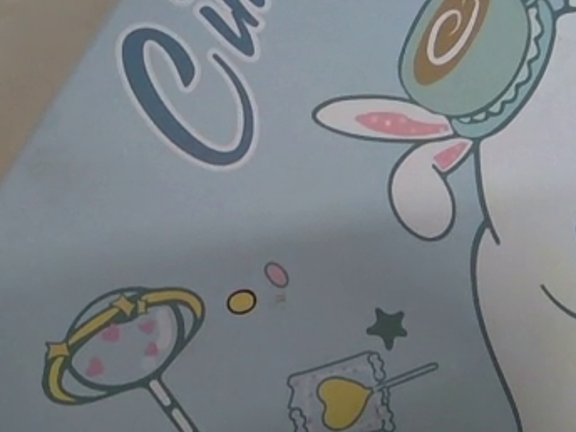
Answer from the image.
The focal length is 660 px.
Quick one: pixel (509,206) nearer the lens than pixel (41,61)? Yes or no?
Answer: yes
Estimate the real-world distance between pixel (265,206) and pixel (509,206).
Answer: 3.9 centimeters or so.
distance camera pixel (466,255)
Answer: The camera is 10.0 centimeters from pixel (466,255).
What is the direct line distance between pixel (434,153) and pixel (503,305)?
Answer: They're about 2.5 centimeters apart.
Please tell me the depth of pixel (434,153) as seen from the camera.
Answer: Estimated at 10.2 centimeters.
